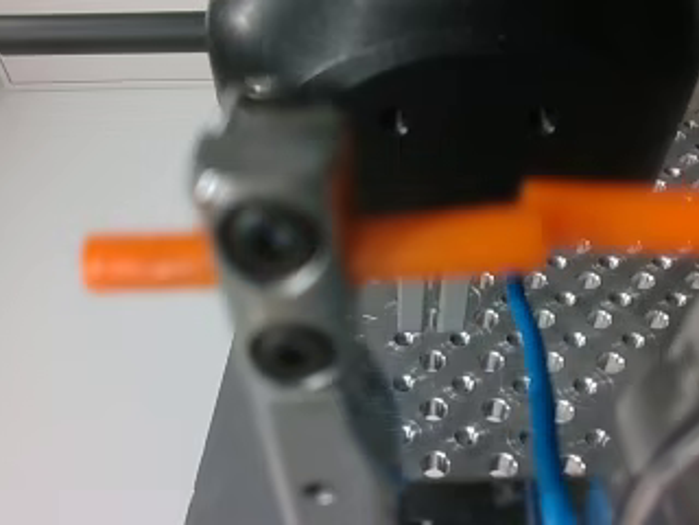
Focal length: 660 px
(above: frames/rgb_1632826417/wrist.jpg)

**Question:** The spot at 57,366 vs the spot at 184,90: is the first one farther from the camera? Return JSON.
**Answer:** {"result": false}

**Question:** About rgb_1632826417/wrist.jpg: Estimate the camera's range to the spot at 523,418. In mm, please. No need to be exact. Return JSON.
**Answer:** {"result_mm": 208}

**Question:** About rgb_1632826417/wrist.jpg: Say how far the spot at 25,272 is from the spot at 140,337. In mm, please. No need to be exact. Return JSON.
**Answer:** {"result_mm": 315}

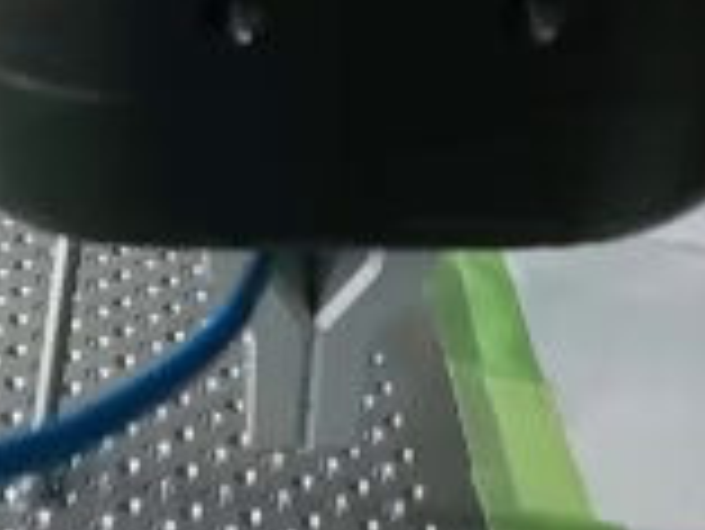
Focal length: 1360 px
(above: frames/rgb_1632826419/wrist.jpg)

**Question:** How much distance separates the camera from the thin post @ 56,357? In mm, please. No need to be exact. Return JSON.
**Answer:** {"result_mm": 403}

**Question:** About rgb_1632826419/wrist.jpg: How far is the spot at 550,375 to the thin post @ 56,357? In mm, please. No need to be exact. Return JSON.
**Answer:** {"result_mm": 233}

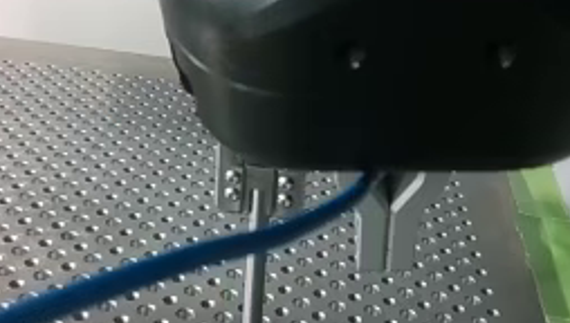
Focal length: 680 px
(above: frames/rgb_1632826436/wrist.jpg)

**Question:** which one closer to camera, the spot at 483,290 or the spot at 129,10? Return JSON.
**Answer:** {"result": "spot at 483,290"}

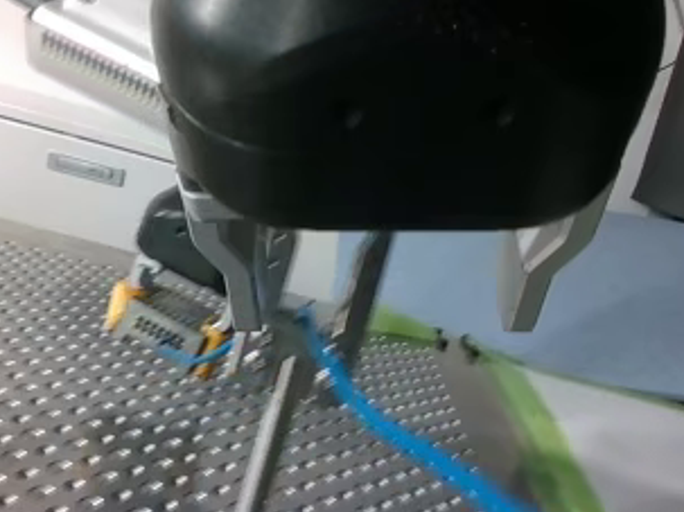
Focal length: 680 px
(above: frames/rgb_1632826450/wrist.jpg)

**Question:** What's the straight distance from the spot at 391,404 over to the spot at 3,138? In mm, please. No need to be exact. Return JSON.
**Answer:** {"result_mm": 857}

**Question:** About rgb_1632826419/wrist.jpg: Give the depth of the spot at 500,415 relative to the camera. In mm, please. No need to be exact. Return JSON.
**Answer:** {"result_mm": 526}

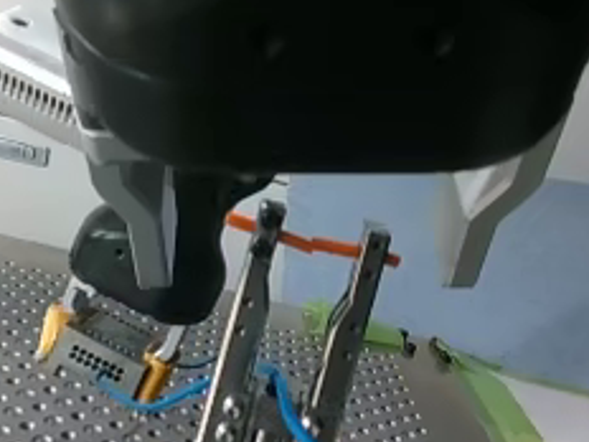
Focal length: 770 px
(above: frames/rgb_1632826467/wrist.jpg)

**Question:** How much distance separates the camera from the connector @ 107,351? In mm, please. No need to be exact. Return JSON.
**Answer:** {"result_mm": 360}

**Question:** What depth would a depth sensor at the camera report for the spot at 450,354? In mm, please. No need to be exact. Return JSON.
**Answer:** {"result_mm": 639}

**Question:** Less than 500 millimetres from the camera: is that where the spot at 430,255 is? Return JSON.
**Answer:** {"result": false}

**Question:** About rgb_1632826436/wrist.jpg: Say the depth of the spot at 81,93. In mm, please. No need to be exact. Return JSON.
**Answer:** {"result_mm": 613}

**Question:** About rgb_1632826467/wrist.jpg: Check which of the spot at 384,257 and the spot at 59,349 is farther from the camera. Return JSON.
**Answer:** {"result": "spot at 59,349"}

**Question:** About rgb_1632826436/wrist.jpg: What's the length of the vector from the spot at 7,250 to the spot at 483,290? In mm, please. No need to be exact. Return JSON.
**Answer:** {"result_mm": 276}

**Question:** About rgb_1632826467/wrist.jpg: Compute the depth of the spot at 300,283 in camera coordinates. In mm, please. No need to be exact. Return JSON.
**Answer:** {"result_mm": 794}

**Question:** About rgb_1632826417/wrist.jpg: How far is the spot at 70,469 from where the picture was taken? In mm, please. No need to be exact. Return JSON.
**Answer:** {"result_mm": 946}

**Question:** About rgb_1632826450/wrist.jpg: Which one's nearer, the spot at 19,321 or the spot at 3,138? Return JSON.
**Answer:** {"result": "spot at 19,321"}

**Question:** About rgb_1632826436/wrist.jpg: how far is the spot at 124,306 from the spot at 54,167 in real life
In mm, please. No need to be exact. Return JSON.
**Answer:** {"result_mm": 167}

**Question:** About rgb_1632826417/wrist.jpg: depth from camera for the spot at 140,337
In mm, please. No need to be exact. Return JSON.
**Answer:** {"result_mm": 1116}

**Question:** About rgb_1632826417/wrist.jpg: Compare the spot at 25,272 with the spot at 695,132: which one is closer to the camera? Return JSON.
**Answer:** {"result": "spot at 695,132"}

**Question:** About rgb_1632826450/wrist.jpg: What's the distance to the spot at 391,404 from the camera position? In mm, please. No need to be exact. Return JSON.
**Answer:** {"result_mm": 459}

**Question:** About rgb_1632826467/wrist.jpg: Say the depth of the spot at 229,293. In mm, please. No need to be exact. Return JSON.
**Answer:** {"result_mm": 656}

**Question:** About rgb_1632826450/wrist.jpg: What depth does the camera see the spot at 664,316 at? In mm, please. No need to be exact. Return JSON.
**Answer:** {"result_mm": 822}

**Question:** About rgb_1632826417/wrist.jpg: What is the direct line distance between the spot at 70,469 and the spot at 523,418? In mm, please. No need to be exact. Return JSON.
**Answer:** {"result_mm": 894}

